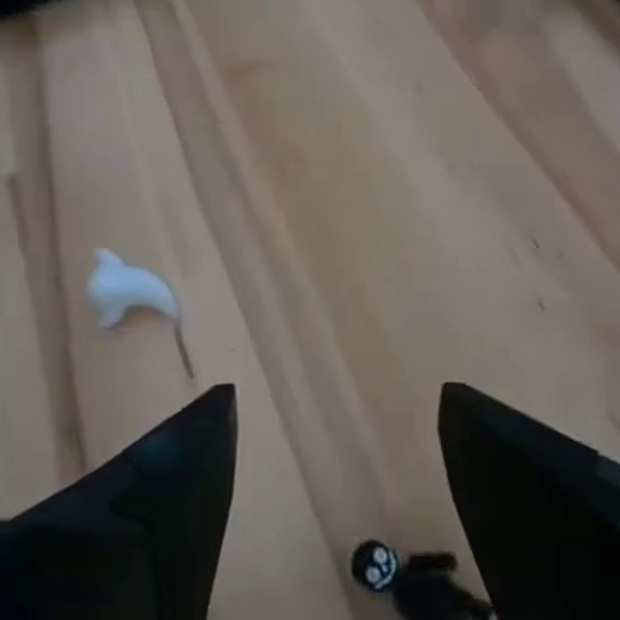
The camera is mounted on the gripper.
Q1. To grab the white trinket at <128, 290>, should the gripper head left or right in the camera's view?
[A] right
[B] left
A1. B

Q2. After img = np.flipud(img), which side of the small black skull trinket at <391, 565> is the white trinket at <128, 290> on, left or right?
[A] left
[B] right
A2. A

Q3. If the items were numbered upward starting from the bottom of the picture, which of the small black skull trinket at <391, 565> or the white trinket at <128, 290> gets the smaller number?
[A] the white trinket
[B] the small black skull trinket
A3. B

